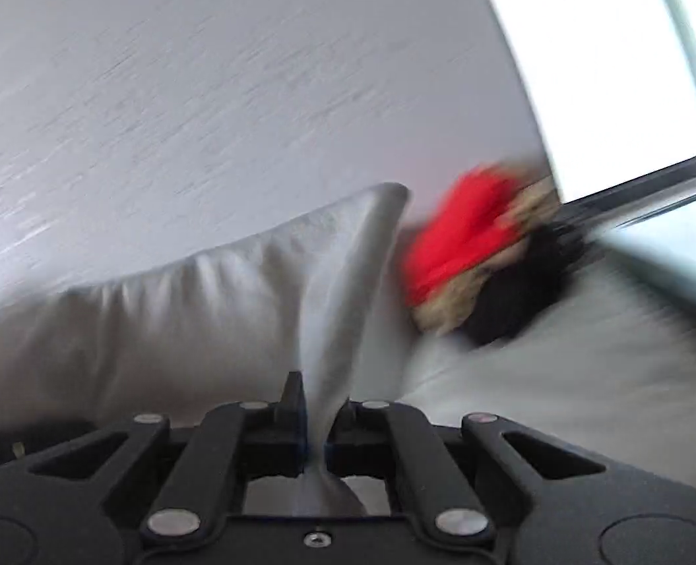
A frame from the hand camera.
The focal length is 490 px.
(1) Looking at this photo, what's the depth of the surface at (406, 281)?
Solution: 30.9 inches.
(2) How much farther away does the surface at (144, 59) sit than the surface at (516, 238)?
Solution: 9.3 inches.
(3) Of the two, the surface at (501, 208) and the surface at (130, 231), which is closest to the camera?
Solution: The surface at (501, 208).
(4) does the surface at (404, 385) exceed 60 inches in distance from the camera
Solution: No.
